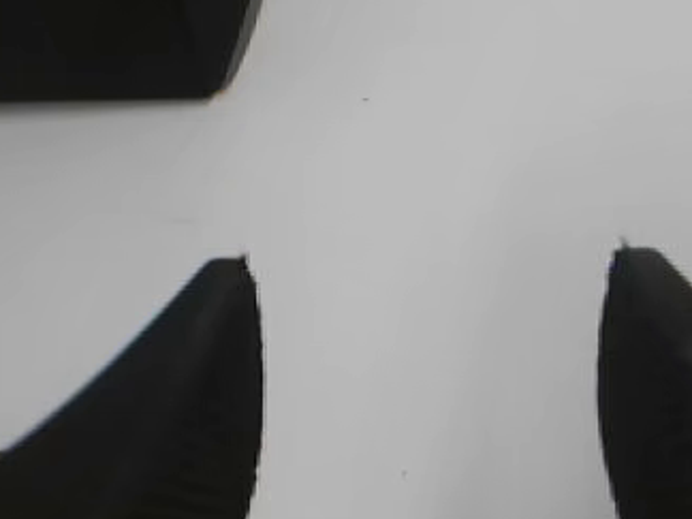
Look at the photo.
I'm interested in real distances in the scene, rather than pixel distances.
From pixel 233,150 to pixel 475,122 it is 95 mm.
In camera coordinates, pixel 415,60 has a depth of 423 mm.
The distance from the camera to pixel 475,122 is 406 mm.
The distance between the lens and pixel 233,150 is 411 mm.
